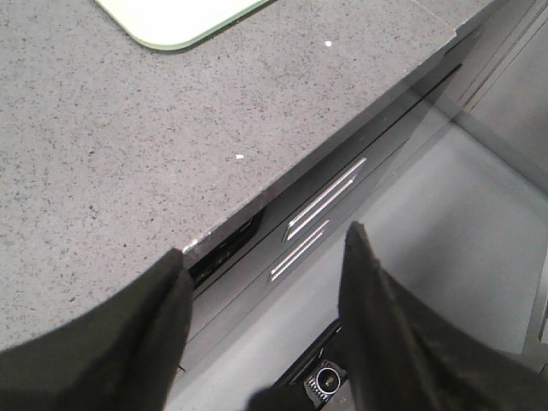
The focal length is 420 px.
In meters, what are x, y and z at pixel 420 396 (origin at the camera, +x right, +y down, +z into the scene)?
(0.026, 0.037, 0.074)

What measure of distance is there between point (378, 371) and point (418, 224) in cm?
107.8

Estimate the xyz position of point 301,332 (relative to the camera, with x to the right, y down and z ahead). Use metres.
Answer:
(0.065, 0.352, 1.015)

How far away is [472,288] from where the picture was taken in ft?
3.43

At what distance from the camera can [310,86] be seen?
13.43 inches

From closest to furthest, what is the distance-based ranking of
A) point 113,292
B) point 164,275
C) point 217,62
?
point 164,275
point 113,292
point 217,62

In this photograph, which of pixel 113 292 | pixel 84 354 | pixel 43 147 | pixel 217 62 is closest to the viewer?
pixel 84 354

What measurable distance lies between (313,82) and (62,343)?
0.989 feet

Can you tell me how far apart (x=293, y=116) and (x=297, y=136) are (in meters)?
0.02

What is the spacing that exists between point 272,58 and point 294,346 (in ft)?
2.67

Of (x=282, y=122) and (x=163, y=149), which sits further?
(x=282, y=122)

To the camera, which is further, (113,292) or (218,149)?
(218,149)

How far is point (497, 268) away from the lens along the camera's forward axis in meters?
1.08

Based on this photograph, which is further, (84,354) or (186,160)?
(186,160)

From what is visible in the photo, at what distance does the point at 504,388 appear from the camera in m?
0.06

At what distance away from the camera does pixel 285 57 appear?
1.155 ft

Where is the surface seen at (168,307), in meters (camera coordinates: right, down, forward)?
(-0.025, 0.028, 0.098)

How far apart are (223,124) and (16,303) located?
0.17 metres

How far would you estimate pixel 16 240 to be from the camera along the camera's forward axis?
0.859 ft

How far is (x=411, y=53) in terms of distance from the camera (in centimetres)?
37.0

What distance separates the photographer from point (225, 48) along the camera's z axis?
34.9cm

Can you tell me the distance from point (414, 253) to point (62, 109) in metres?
0.95

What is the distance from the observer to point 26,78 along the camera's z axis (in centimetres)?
31.5
